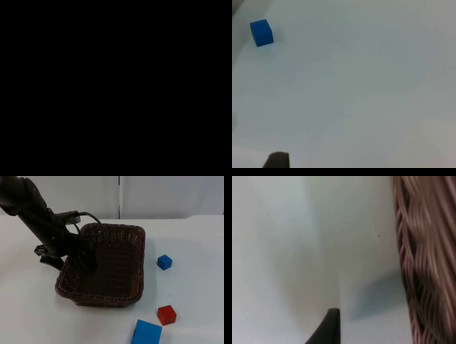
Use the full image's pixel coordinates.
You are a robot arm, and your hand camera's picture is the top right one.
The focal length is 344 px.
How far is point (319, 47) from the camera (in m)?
0.549
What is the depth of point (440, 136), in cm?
43.9
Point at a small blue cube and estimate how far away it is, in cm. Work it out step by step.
Position in the image: (262, 32)
Endpoints: (258, 20), (265, 44)
Size in the image = sqrt((265 - 258)^2 + (44 - 20)^2) = 25 px
Physical size: about 3.9 cm
Depth = focal length * physical size / size in the image = 344 * 3.9 / 25 = 53.7 cm
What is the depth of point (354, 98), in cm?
48.1
